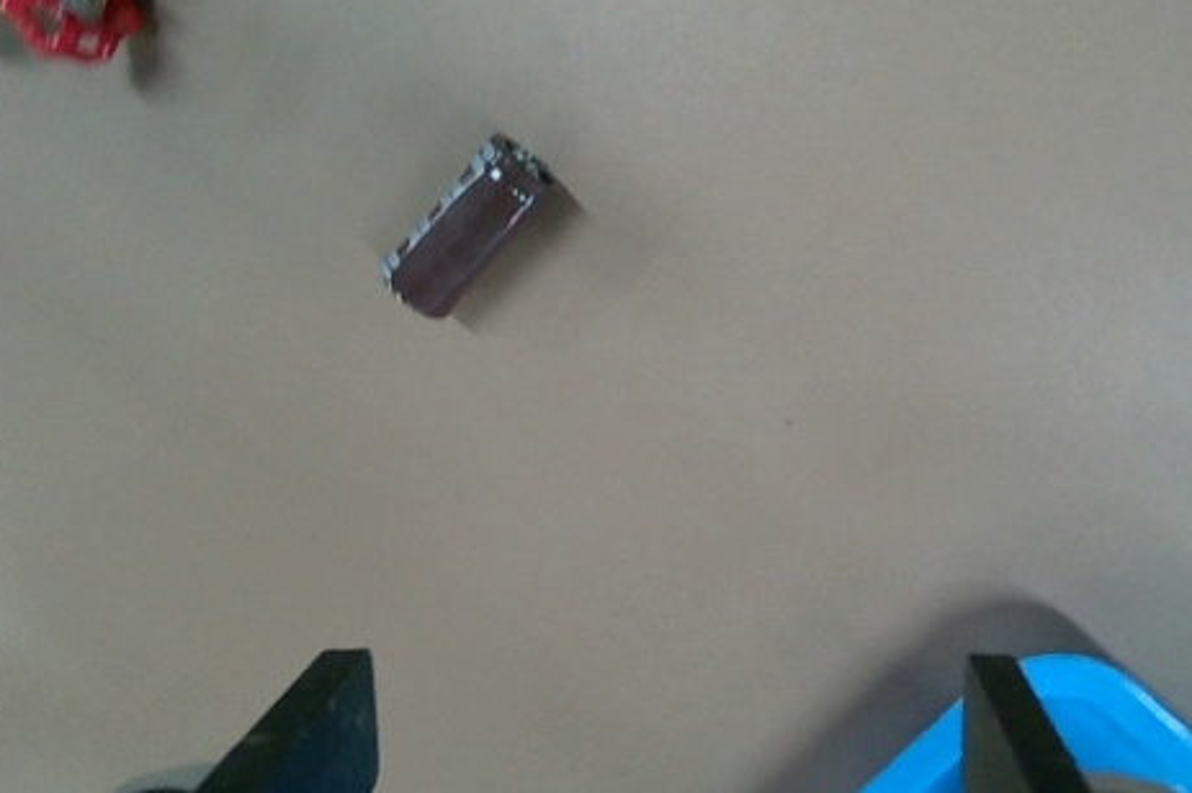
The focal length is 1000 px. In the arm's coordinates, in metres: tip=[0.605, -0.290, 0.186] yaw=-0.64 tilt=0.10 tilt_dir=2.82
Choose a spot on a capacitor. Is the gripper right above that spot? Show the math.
Capacitor: pixel (469, 230)
Spot straight below the gripper: (755, 440)
Gap right in the picture: about -0.090 m
Gap up in the picture: about 0.076 m
Picture right, in the arm's axes = (cos(yaw), sin(yaw)) = (cos(-0.64), sin(-0.64)) = (0.802, -0.597)
Picture up, in the arm's axes = (-sin(yaw), cos(yaw)) = (0.597, 0.802)
Move = gap right * picture right + gap up * picture up = -0.090 * (0.802, -0.597) + 0.076 * (0.597, 0.802) = (-0.027, 0.115) m
Target = tip + move = (0.605, -0.290) + (-0.027, 0.115) = (0.578, -0.175) m
Distance to move = sqrt((-0.027)^2 + 0.115^2) = 0.118 m
Lined up (within 0.02 m)? 0.118 >= 0.02, so no
